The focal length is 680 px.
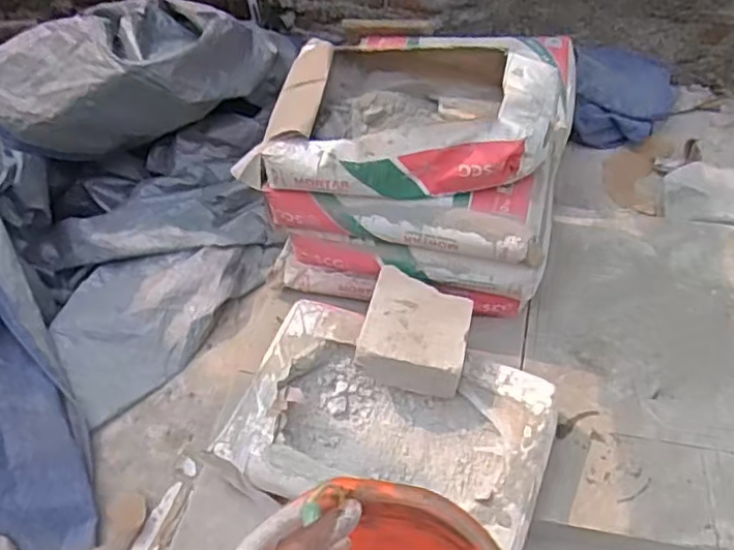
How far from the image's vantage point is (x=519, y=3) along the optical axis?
6.526 feet

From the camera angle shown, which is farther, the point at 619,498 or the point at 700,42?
the point at 700,42

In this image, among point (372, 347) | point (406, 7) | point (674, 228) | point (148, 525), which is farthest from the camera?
point (406, 7)

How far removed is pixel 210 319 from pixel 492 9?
4.058ft

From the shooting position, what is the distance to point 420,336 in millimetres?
1262

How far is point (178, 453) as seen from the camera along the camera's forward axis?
1565mm

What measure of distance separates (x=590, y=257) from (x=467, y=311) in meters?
0.47

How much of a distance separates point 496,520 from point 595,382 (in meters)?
0.43

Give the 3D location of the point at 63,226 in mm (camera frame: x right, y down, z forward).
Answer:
(-832, -132, 1903)

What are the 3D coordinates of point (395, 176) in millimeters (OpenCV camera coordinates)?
(55, -187, 1280)

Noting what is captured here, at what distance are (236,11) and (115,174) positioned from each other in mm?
670

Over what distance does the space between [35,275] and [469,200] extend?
1.12m

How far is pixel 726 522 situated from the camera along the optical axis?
123.9cm

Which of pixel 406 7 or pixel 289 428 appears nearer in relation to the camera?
pixel 289 428

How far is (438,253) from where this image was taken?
135.7cm

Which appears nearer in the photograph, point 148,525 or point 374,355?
point 374,355

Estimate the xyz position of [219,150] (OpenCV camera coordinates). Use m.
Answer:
(-0.404, -0.344, 1.890)

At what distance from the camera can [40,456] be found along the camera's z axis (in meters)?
1.45

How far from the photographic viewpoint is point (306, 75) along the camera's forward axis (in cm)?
141.5

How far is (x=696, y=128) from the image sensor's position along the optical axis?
1.94 meters

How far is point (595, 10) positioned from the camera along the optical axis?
1928mm

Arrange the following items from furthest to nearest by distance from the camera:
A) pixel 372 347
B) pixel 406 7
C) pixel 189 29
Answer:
pixel 406 7, pixel 189 29, pixel 372 347

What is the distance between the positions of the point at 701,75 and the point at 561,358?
1095 millimetres
